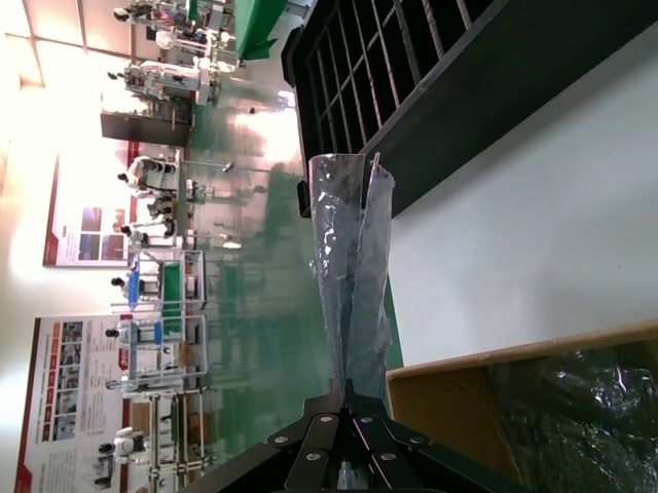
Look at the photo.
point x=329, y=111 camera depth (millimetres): 620
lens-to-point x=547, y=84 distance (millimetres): 408
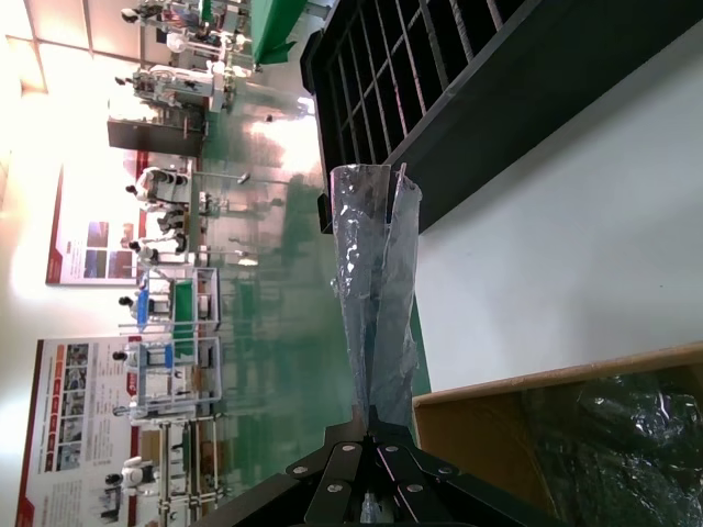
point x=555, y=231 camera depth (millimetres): 458
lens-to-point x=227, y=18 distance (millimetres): 4930
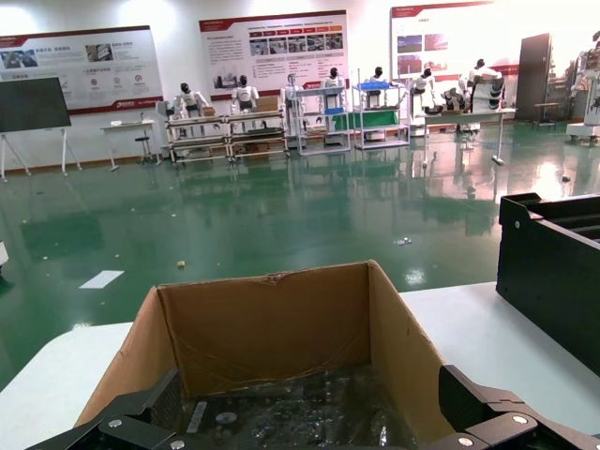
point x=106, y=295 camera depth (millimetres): 2542
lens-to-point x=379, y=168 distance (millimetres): 5194
